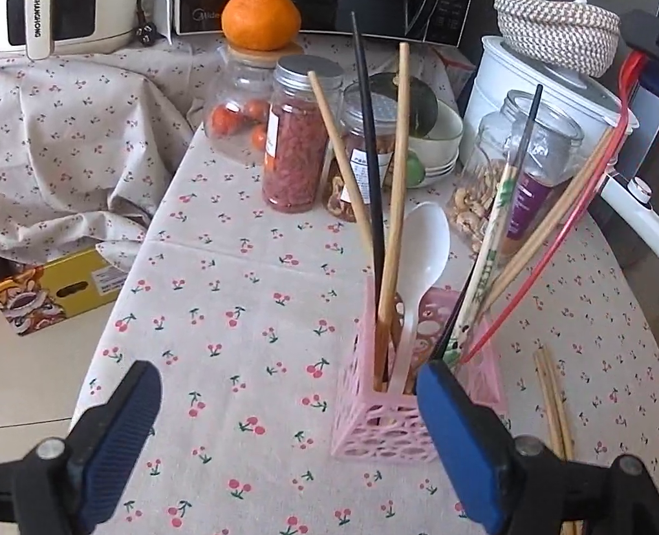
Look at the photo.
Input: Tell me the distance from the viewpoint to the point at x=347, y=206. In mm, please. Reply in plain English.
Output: The camera is separated from the point at x=347, y=206 by 389 mm.
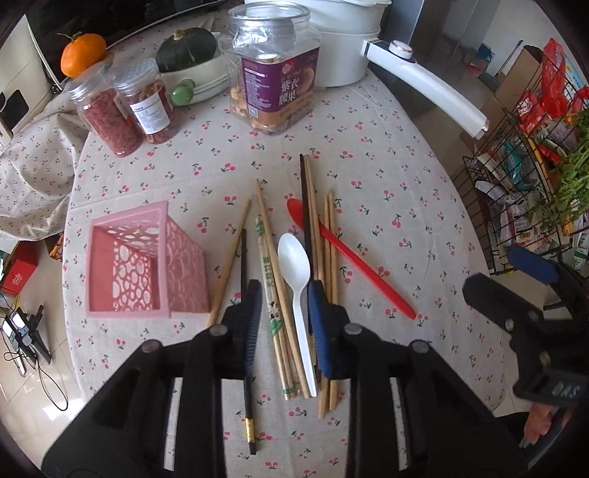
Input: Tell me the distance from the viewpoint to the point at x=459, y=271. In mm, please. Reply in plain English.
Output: The camera is separated from the point at x=459, y=271 by 218 mm.
